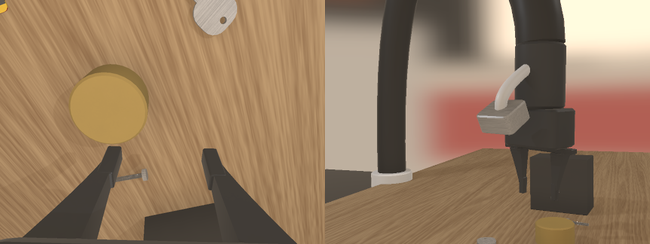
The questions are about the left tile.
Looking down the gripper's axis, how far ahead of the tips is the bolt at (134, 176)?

43mm.

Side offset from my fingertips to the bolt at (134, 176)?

Left: 23mm.

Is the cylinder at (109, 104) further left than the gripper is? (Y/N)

Y.

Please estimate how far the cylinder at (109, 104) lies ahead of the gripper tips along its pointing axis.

24mm.

